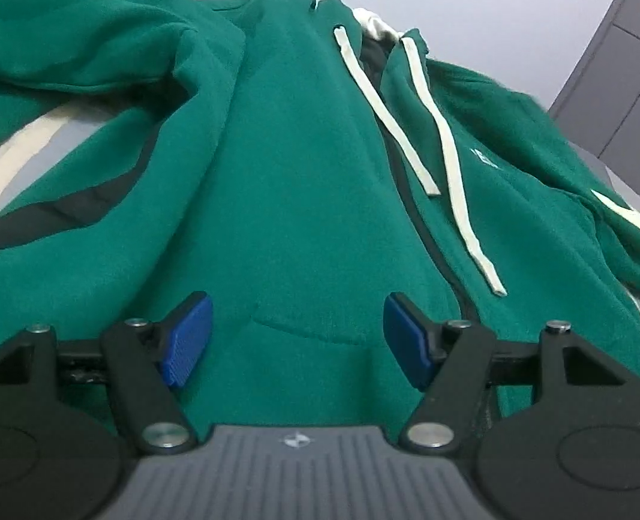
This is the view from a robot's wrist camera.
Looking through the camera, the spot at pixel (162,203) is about 18 centimetres away.
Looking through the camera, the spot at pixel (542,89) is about 162 centimetres away.
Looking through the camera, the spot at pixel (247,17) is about 43 centimetres away.
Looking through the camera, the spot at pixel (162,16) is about 26 centimetres away.
